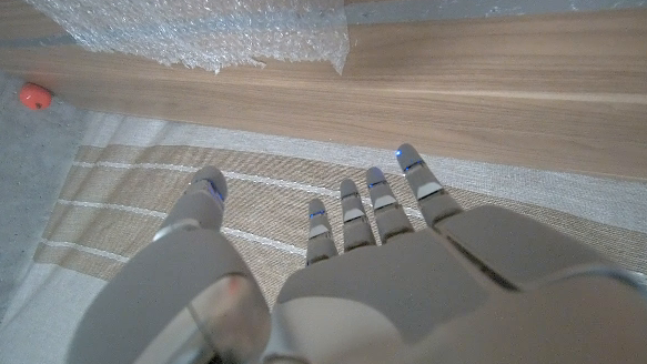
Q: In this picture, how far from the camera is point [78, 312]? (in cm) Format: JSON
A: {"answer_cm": 54.8}
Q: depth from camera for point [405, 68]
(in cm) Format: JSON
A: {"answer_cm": 25.5}
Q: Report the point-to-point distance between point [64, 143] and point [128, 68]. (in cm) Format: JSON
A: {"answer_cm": 55.1}
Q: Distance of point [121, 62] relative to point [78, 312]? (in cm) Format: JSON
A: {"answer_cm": 55.2}
